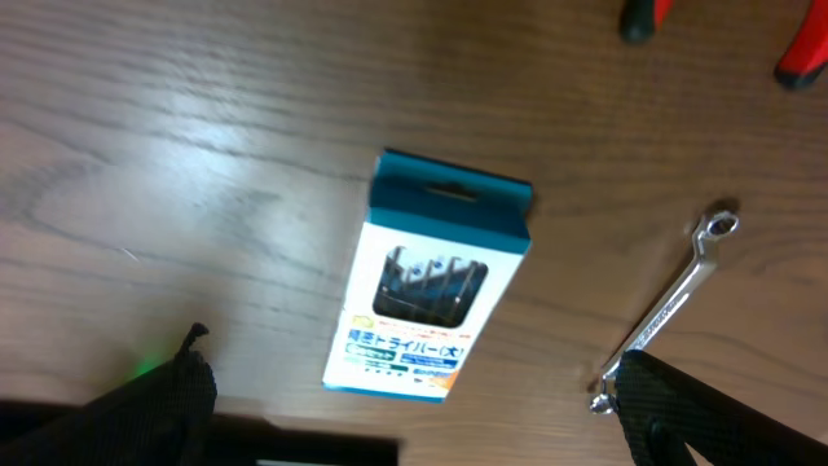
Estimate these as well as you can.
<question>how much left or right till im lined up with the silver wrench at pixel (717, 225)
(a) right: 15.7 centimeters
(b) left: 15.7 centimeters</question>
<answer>a</answer>
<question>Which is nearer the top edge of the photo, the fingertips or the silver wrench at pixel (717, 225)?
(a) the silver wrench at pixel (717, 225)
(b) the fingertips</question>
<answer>a</answer>
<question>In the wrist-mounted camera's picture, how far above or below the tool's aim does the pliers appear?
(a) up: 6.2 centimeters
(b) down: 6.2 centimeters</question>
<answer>a</answer>
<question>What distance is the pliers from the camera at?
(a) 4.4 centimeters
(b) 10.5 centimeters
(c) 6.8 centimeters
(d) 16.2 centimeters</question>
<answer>d</answer>
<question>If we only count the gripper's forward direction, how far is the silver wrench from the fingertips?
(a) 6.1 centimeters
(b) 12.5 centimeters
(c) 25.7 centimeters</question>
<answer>b</answer>
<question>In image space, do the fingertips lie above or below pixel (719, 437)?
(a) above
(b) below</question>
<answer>a</answer>
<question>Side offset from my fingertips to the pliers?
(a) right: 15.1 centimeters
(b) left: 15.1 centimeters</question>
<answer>a</answer>
